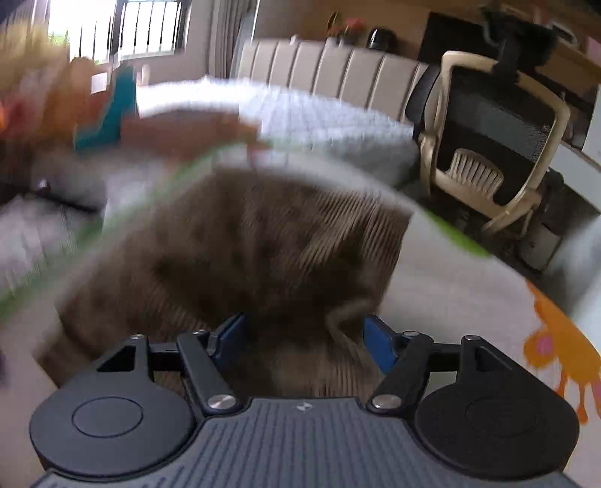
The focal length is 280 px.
### Report the point-to-point distance between the surface at (524,390) and the surface at (408,185). Roughly is fine.
107 centimeters

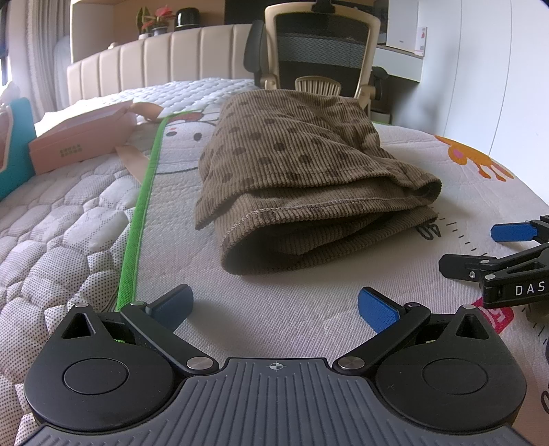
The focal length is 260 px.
### Report the point-to-point distance between the surface at (250,149) and the surface at (491,279). Roughly is fine.
20 centimeters

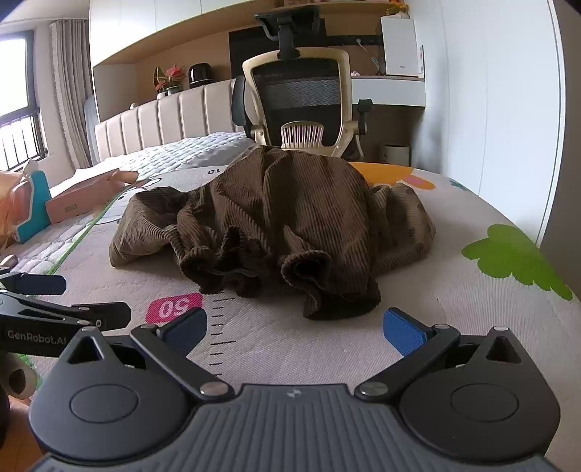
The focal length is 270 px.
### Report the point-to-point distance between the surface at (346,294) and the surface at (456,92). Roughly is fine.
115 centimeters

